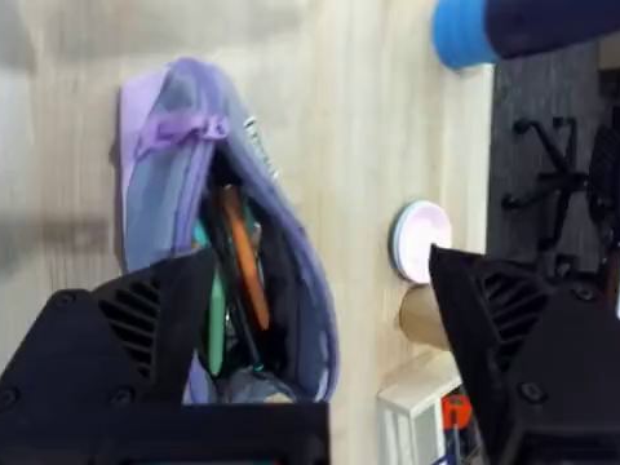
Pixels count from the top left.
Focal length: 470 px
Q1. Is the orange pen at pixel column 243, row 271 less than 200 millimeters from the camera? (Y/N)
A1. N.

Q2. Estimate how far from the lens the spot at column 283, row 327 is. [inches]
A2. 12.6 inches.

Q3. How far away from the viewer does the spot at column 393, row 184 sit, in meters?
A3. Depth: 0.444 meters.

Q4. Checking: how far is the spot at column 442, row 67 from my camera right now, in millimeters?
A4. Looks like 471 millimeters.

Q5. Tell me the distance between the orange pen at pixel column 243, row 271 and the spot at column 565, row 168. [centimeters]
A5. Straight line: 234.1 centimeters.

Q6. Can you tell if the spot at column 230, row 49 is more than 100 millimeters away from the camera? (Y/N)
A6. Y.

